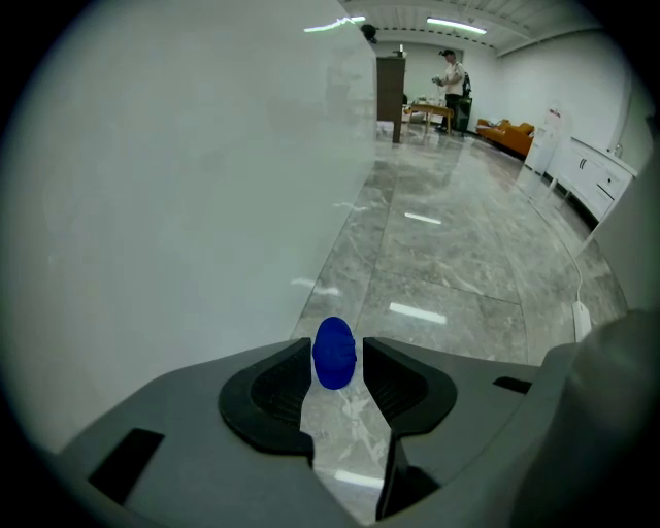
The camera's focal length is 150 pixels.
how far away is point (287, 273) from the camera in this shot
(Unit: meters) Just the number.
0.23

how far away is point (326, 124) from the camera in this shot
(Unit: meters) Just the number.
0.22

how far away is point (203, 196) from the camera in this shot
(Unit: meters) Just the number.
0.09

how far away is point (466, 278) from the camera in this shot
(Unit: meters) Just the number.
0.31

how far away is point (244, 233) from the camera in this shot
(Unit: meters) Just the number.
0.14

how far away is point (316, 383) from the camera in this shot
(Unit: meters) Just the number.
0.23

